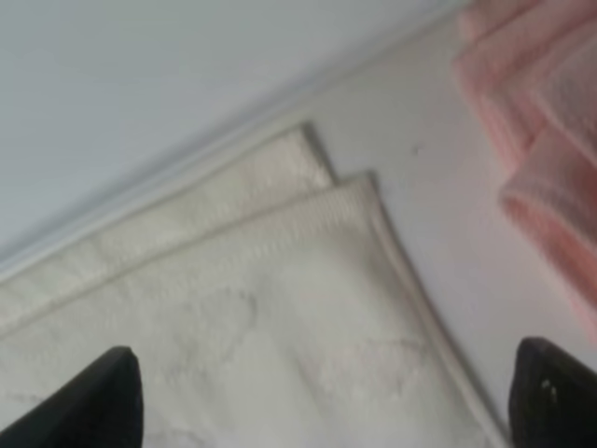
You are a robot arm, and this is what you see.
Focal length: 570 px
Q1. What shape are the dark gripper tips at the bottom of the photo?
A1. The visible ends of the gripper tips are rounded.

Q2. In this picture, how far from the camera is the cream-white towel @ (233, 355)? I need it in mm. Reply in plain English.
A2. The distance between the lens and the cream-white towel @ (233, 355) is 213 mm.

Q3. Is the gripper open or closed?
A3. It is open.

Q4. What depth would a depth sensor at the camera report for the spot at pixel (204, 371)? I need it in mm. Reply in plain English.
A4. The spot at pixel (204, 371) is at a depth of 215 mm.

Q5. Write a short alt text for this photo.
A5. A blurry close-up of a folded cream cloth and a crumpled pink cloth on a pale surface, with dark gripper tips at the bottom edge.

